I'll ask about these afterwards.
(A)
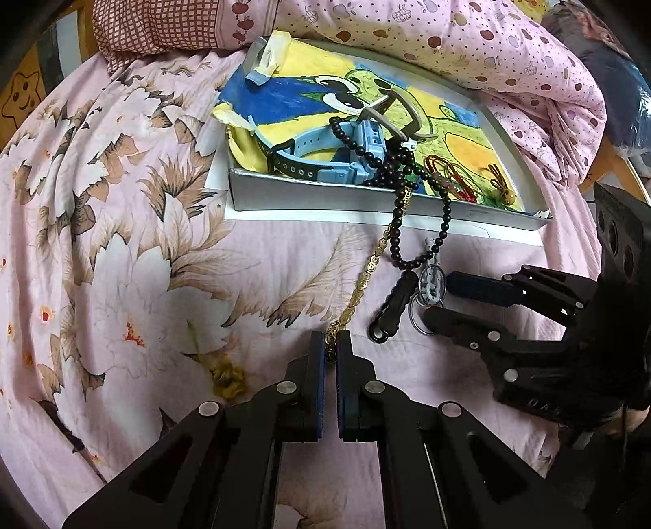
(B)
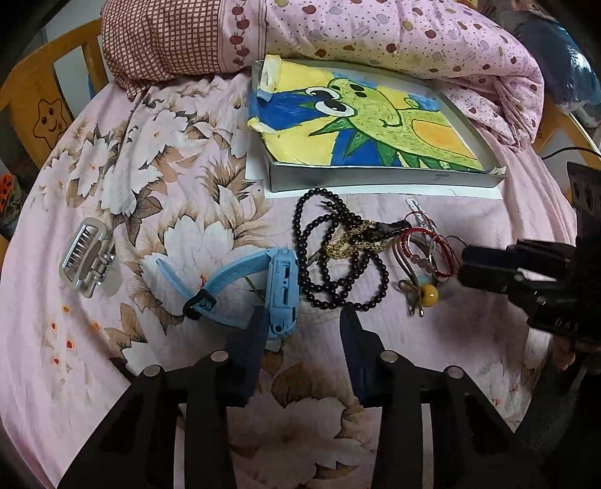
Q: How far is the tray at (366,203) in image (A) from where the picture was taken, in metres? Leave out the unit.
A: 0.154
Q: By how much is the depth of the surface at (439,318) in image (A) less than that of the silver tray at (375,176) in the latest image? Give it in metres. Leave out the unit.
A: 0.060
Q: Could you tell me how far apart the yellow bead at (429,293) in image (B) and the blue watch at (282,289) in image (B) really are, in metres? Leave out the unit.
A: 0.111
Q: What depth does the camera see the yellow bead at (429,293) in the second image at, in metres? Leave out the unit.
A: 0.154
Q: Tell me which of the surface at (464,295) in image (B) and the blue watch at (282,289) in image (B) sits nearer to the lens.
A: blue watch at (282,289) in image (B)
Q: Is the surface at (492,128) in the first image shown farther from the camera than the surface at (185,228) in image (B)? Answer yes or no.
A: Yes
